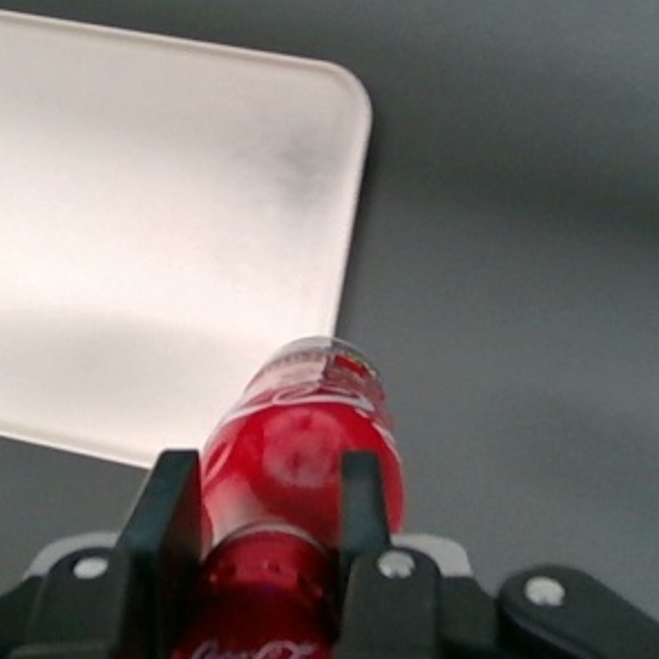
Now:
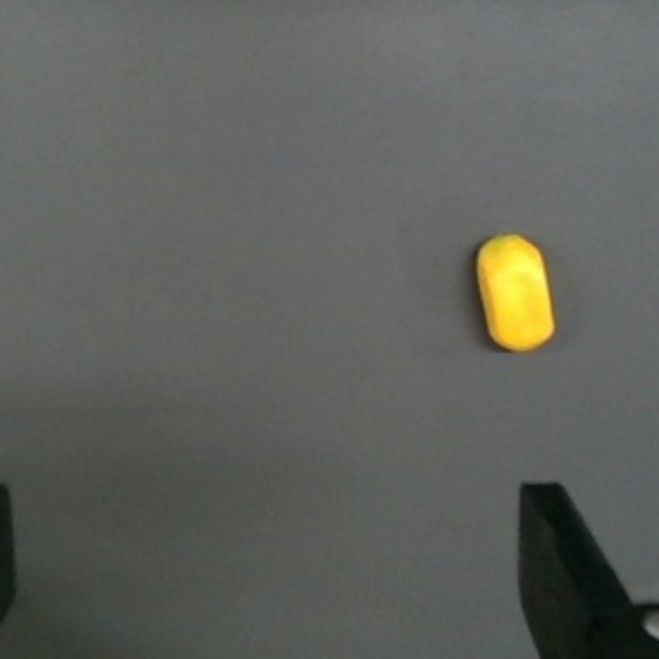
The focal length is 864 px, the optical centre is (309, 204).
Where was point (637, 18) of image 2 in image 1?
out of view
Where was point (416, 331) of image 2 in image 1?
out of view
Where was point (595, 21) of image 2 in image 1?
out of view
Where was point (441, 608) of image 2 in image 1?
out of view
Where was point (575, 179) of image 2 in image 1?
out of view
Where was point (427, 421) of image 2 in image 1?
out of view
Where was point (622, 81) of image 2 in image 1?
out of view
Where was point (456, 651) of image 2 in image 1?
out of view
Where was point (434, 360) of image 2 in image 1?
out of view
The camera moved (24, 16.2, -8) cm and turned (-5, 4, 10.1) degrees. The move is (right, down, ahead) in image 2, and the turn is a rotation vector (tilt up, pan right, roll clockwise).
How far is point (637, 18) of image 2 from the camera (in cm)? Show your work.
Same point in image 1: out of view, so can't triangulate
Estimated depth ~ 60.7 cm
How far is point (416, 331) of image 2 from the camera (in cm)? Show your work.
Same point in image 1: out of view, so can't triangulate
Estimated depth ~ 62.6 cm
